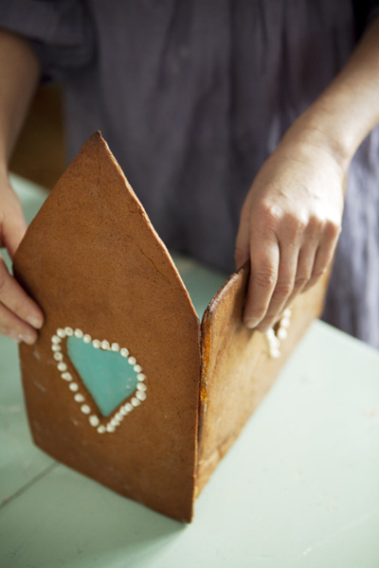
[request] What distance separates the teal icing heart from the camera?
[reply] 52.0 cm
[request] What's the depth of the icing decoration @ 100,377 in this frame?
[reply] 52.2 cm
